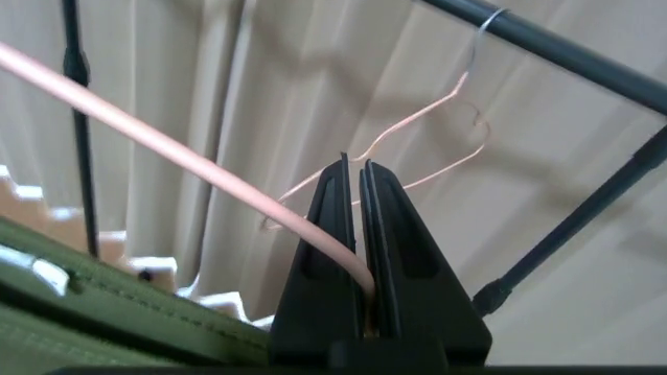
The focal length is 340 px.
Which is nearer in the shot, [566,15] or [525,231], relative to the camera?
[566,15]

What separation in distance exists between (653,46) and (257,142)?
713mm

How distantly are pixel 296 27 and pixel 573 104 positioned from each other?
0.50 meters

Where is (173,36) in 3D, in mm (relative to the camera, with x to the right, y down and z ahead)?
(-298, -281, 618)

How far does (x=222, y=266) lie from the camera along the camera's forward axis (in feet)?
3.53

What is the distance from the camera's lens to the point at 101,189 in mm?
1003

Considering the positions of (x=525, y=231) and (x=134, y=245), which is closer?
(x=525, y=231)

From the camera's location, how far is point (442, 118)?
0.65m

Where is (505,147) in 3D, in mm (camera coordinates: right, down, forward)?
(332, -77, 653)

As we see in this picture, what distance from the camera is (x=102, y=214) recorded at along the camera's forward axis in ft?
3.53

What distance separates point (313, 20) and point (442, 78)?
0.25m

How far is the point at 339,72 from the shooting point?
639 mm

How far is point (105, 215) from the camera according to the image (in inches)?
42.70

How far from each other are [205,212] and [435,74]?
2.302 ft

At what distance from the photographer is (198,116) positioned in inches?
29.10

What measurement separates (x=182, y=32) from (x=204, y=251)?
66.3 centimetres

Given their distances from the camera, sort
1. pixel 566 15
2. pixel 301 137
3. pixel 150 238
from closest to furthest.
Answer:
1. pixel 566 15
2. pixel 301 137
3. pixel 150 238

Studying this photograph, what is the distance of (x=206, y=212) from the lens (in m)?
0.95

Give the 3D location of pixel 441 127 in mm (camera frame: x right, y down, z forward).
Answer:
(210, -115, 657)

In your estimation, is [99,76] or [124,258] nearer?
[99,76]

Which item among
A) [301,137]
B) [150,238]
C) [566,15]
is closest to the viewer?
[566,15]

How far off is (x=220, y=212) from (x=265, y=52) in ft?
1.56

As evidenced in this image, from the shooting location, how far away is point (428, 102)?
636 mm
